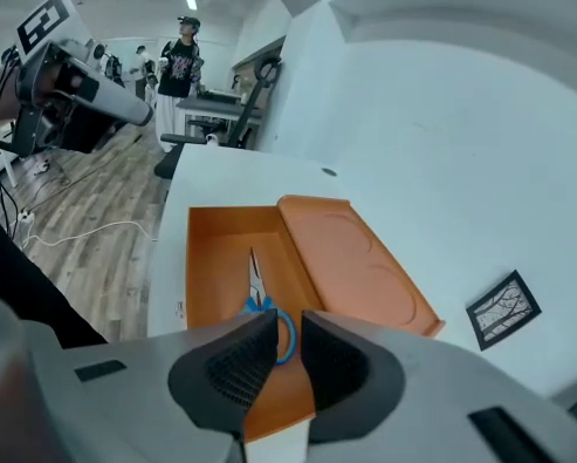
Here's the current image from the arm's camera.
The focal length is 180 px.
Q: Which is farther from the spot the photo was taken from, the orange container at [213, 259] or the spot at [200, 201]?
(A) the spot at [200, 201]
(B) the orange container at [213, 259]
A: A
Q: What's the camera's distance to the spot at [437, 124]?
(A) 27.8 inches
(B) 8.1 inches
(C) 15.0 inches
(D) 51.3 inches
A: C
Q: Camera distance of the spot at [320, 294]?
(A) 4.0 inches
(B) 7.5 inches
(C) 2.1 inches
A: B
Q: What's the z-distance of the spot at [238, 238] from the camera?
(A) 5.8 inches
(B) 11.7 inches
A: B
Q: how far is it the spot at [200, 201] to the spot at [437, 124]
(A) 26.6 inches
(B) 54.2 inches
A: A
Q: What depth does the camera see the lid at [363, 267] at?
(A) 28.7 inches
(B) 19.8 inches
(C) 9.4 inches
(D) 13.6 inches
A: C
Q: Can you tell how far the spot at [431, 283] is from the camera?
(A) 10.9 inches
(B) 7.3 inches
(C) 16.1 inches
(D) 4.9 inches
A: C
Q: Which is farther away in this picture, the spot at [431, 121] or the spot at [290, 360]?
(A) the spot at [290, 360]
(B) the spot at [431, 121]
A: B
